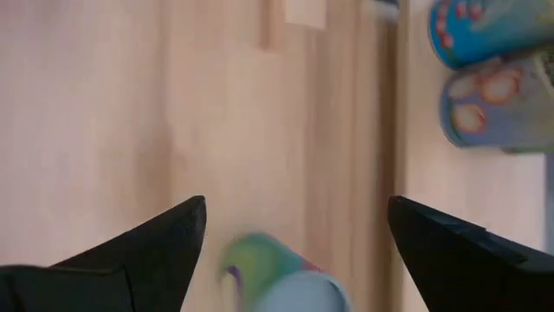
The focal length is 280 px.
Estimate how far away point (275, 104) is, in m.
0.238
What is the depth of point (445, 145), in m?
0.246
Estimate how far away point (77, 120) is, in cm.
18.5
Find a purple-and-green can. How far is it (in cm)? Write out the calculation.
Location: (497, 99)
Edges: (497, 59), (497, 146)
Size in the image = 146 - 59 = 87 px
Actual size ~ 6.6 cm
Distance = focal length * actual size / size in the image = 280 * 6.6 / 87 = 21.2 cm
